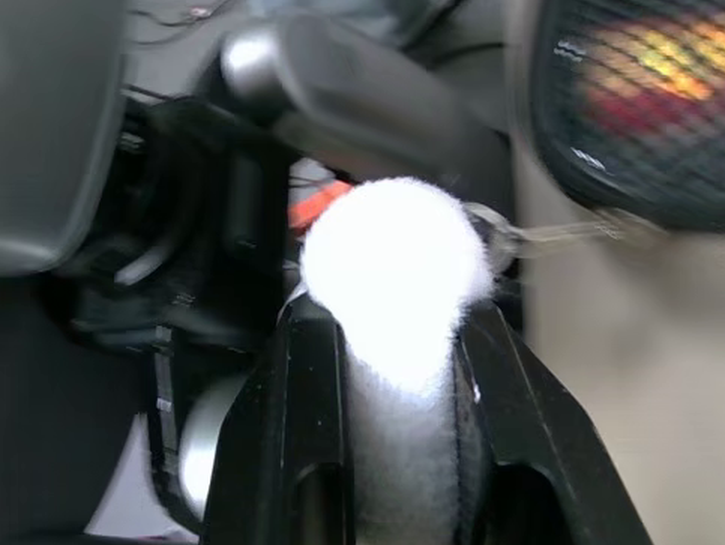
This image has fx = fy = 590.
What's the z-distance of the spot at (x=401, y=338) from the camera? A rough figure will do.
8 cm
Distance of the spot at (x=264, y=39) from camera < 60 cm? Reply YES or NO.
YES
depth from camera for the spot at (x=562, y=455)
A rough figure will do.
6 cm
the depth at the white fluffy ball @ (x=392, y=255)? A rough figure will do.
8 cm
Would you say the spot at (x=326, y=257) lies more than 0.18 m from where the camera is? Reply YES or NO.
NO
